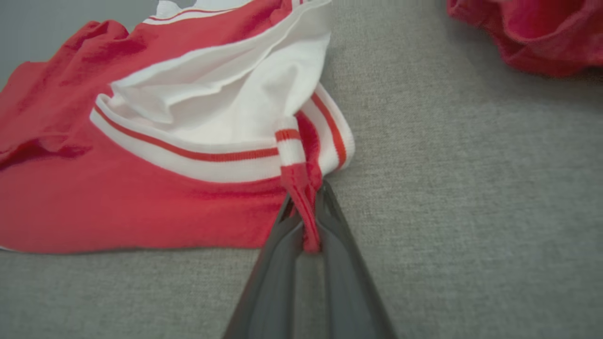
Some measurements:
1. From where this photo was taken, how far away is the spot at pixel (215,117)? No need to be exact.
13 centimeters
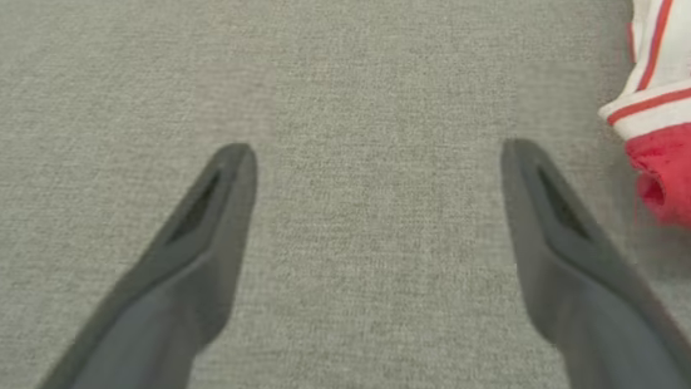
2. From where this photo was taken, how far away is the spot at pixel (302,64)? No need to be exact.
27 centimeters
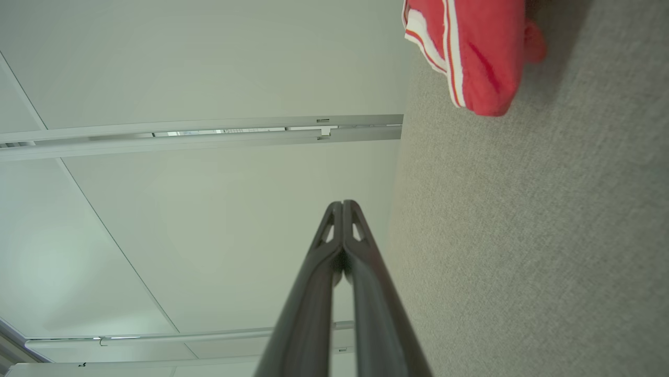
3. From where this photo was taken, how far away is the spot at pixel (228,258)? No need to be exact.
91 centimeters
